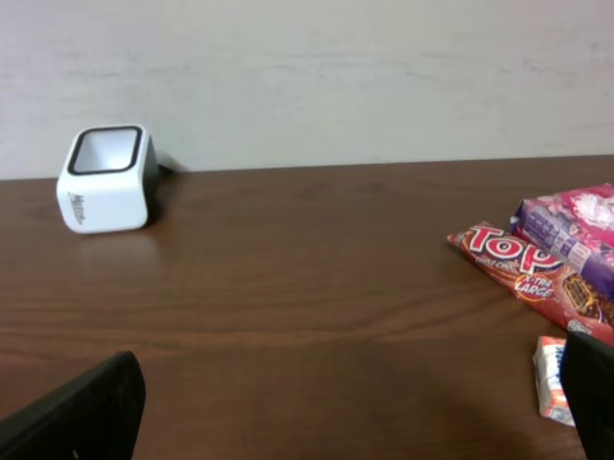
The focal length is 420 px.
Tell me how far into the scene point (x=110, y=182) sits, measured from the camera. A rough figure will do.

18 inches

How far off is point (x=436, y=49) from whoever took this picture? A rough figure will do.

21 inches

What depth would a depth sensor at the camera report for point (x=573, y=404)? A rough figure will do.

3 inches

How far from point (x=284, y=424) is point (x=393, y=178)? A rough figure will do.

15 inches

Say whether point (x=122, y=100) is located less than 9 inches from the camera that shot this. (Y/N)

N

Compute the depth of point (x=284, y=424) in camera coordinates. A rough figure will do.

10 inches

